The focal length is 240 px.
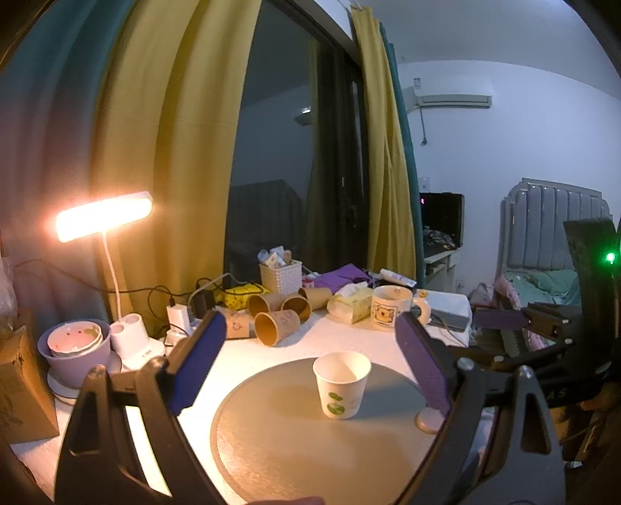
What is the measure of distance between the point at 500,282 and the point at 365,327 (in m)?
1.86

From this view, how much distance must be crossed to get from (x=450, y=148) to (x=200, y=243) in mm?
2335

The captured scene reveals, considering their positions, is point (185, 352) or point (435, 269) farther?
point (435, 269)

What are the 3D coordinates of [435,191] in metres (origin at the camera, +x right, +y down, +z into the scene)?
(1.217, -0.571, 2.000)

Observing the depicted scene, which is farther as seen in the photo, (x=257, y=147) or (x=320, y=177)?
(x=320, y=177)

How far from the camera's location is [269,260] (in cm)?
67.6

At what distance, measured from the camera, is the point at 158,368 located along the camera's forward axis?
69 mm

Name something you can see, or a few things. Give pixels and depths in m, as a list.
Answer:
- white paper cup [342,385]: 0.240 m
- round grey mat [295,439]: 0.231 m

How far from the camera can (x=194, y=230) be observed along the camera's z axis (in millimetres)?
504

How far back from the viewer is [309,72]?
1.16m

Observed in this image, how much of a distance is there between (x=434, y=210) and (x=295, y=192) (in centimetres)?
133.1

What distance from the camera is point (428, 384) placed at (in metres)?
0.08

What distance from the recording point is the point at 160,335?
0.45 m

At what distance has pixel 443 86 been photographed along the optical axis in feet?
5.69

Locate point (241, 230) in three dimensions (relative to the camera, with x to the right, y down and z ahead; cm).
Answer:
(-26.0, -8.2, 90.3)

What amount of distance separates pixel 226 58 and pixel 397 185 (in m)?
1.13

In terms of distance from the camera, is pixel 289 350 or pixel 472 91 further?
pixel 472 91

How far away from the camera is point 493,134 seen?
5.294ft
